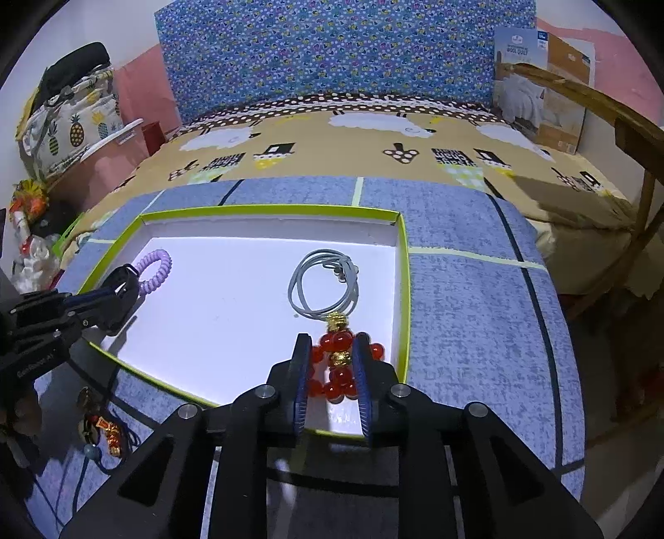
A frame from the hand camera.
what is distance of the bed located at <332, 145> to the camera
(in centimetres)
around 55.3 centimetres
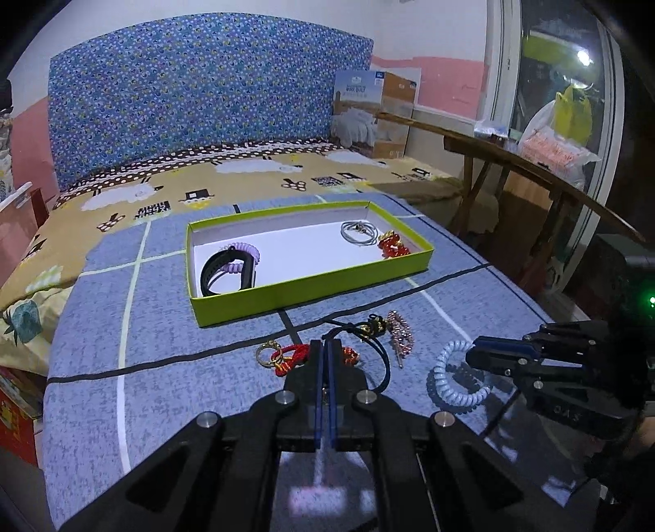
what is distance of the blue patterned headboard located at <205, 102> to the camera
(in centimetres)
around 93.8 centimetres
